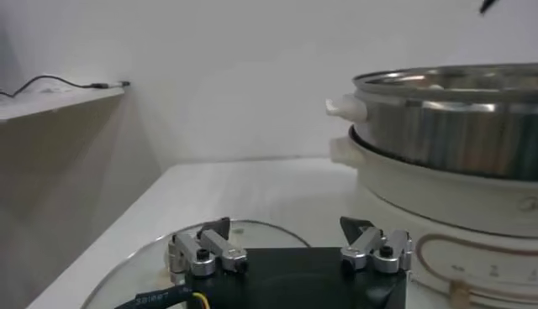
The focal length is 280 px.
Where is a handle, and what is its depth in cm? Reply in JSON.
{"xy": [346, 107], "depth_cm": 32.6}
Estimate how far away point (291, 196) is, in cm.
54.1
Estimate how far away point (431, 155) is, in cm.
25.3
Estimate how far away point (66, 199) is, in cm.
86.1
